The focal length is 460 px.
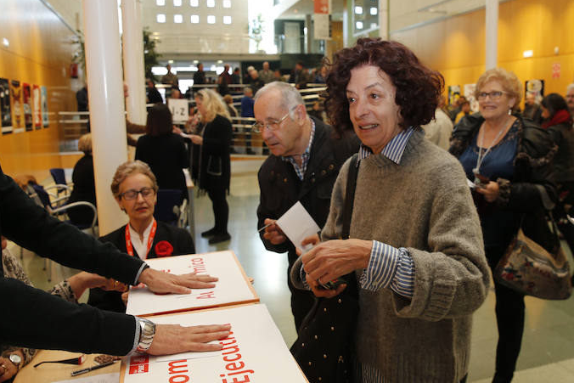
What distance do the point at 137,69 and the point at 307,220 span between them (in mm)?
5438

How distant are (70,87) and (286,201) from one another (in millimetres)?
16231

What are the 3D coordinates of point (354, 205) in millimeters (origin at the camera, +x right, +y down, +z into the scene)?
(217, 46, 1455)

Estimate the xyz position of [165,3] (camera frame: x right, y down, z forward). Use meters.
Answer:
(-8.08, -12.53, 31.02)

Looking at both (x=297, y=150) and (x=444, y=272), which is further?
(x=297, y=150)

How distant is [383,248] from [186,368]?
1.66 feet

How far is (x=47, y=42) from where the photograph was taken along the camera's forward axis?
1268 cm

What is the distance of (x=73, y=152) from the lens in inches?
551

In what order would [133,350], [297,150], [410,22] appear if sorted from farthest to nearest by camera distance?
[410,22] > [297,150] > [133,350]

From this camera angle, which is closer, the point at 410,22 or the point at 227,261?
the point at 227,261

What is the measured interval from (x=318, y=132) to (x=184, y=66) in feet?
90.1

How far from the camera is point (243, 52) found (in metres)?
27.1

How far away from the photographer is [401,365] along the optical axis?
1.32 meters

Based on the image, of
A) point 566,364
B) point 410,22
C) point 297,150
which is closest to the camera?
point 297,150

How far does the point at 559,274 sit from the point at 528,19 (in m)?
9.62

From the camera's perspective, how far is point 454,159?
4.21ft

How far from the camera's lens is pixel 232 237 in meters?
6.47

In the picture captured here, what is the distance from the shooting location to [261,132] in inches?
96.6

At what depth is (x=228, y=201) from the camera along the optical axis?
891cm

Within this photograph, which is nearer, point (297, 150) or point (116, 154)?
point (297, 150)

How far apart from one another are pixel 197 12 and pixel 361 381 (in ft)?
110

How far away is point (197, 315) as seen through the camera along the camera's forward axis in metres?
1.16

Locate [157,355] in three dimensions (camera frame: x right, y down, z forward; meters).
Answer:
(-0.27, 0.34, 1.00)
